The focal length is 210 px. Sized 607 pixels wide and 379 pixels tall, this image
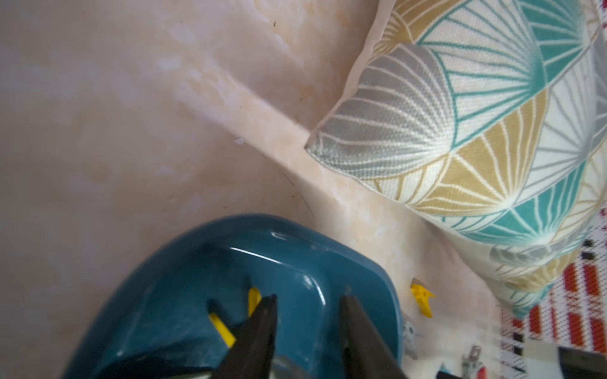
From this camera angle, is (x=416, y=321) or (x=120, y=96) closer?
(x=120, y=96)

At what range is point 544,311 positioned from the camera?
1.838 feet

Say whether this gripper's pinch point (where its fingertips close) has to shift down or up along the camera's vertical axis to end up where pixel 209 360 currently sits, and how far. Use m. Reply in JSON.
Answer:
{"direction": "down", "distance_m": 0.044}

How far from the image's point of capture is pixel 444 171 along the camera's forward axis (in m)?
0.112

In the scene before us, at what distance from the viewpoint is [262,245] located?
141mm

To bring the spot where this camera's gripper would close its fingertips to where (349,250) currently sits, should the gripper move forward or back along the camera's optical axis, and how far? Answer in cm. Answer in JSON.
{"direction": "forward", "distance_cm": 2.1}

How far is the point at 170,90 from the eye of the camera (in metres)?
0.126

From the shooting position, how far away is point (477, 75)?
0.360 ft

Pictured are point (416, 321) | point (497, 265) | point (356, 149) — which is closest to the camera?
point (356, 149)

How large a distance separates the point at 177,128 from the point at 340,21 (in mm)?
202

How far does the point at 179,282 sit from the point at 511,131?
197mm

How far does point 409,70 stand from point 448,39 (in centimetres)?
3.8

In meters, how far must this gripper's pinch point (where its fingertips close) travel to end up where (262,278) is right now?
0.060

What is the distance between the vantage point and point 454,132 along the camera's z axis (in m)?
0.103

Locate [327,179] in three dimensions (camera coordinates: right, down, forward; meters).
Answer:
(0.019, -0.007, 0.201)

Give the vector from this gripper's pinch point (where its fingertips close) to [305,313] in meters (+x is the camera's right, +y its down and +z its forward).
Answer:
(-0.001, 0.041, 0.071)

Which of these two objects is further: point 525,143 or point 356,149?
point 525,143

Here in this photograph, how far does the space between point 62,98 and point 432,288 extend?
1.377ft

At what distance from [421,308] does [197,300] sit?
0.964 ft

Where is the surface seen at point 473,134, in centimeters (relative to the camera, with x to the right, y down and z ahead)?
(8.5, -2.5, 10.8)

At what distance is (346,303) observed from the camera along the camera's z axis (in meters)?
0.087

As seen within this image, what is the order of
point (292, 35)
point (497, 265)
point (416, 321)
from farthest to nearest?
point (416, 321) > point (497, 265) > point (292, 35)

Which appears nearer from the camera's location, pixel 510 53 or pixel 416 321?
pixel 510 53

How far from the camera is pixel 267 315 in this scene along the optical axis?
0.083m

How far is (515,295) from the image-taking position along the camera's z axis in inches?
10.94

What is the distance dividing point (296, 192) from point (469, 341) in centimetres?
47.8

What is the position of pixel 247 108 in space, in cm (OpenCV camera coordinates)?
(-4.3, -5.4, 15.5)
